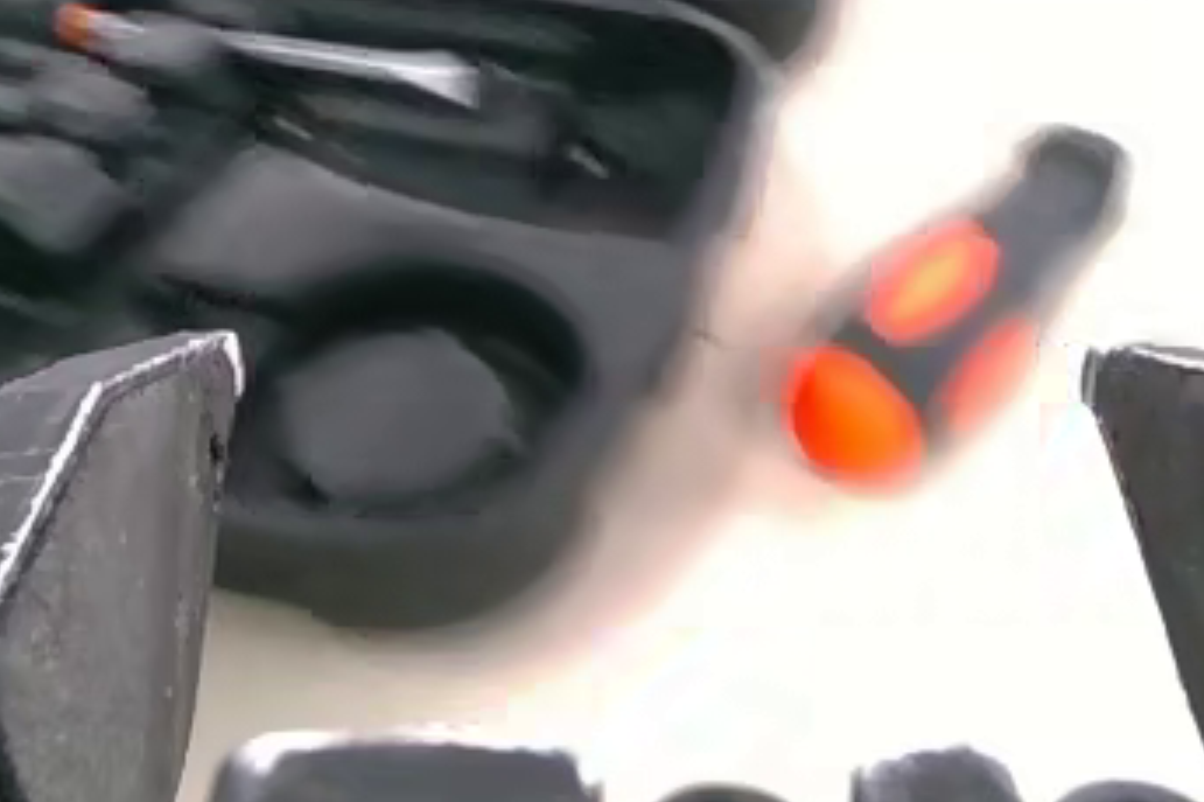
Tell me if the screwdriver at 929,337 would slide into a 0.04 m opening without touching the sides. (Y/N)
Y
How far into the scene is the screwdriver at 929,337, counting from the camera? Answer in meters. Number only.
0.209
